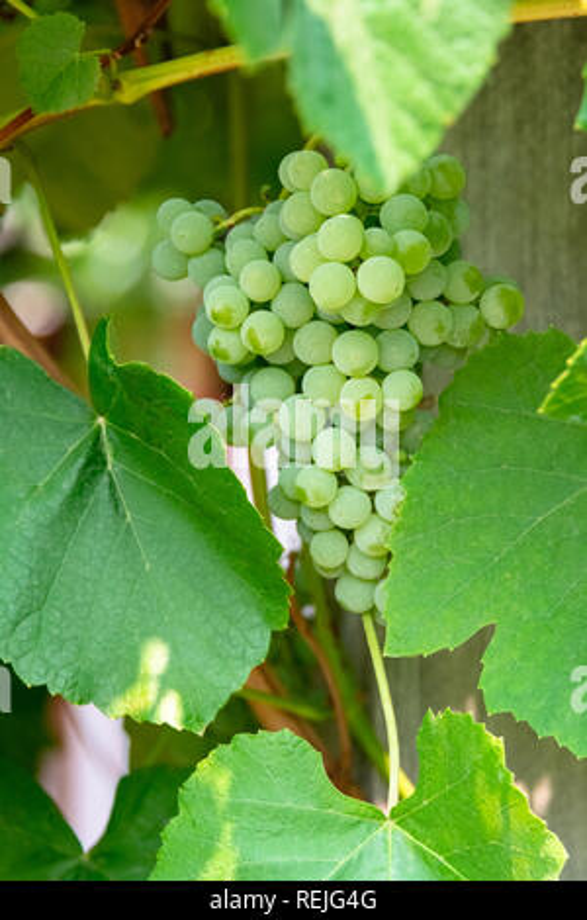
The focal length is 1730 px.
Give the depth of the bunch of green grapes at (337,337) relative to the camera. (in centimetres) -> I'd say 55.7 cm.
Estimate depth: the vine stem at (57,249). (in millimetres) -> Roughly 604 mm.
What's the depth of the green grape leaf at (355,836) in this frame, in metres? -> 0.549 m from the camera.
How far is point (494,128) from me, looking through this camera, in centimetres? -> About 67.3 cm from the camera.
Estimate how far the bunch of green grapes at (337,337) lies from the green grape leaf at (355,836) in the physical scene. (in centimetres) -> I get 15.9 cm.
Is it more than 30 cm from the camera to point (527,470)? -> yes
